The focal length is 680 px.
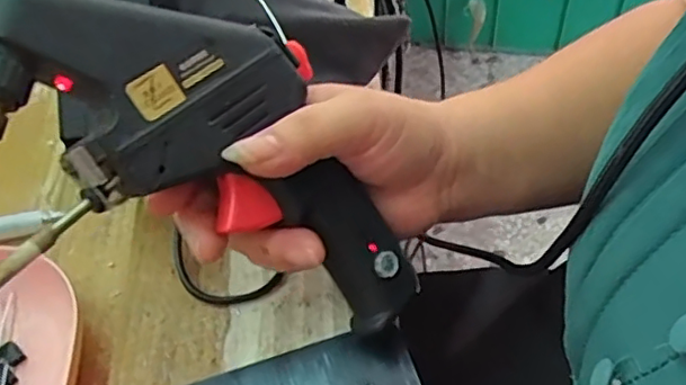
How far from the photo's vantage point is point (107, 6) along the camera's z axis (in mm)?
239

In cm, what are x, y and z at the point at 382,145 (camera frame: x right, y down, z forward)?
(1.7, -1.9, 27.9)

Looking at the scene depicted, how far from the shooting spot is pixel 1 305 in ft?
1.104

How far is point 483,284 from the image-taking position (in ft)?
1.839

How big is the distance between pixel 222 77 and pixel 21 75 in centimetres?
6.8

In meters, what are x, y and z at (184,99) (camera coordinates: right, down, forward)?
(-0.057, -0.033, 0.249)

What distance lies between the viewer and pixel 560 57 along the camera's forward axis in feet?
1.190

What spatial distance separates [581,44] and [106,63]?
0.251 metres

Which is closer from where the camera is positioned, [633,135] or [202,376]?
[633,135]

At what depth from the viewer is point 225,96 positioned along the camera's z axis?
0.260 meters

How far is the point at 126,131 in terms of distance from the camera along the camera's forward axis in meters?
0.234

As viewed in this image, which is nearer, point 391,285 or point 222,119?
point 222,119

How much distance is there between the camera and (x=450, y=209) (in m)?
0.322

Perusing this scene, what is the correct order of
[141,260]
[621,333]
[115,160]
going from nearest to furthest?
[621,333] → [115,160] → [141,260]

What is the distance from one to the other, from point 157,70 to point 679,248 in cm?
18.1

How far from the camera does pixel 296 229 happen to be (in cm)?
27.6

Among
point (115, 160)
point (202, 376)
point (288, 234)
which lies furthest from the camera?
point (202, 376)

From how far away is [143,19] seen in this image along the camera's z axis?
0.804 ft

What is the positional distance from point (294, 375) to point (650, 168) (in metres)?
0.181

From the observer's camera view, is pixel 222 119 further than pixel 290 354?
No

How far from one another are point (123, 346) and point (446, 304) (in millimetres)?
293

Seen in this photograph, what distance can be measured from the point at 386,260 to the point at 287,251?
0.045 m

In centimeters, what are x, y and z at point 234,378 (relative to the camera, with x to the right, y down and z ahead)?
(-5.0, 8.7, 31.3)
